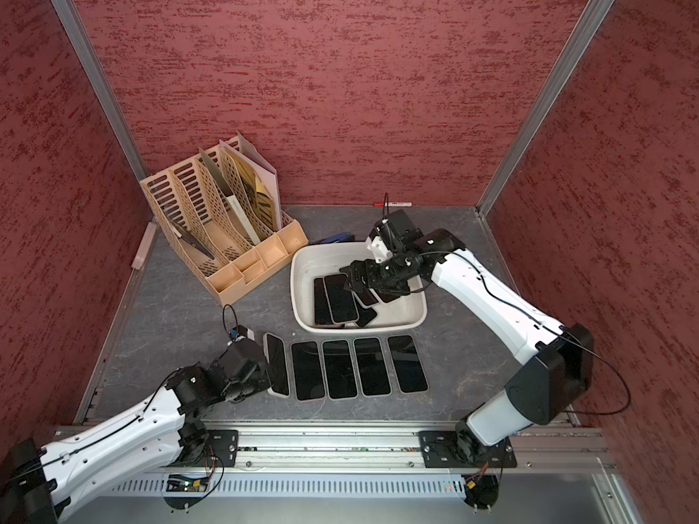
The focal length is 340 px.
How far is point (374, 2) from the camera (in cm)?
76.8
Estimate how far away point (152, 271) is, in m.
1.064
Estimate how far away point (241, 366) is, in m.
0.619
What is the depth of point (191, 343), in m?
0.912
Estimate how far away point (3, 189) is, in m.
0.633
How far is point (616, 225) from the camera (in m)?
0.740
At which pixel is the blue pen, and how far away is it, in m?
(345, 236), 1.124 m
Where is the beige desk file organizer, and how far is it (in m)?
(212, 202), 1.074 m
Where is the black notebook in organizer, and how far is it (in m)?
(187, 235), 1.125 m
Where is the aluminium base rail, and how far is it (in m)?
(267, 462), 0.748 m
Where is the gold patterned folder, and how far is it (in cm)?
(263, 190), 92.7 cm
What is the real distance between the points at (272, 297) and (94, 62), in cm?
76.5
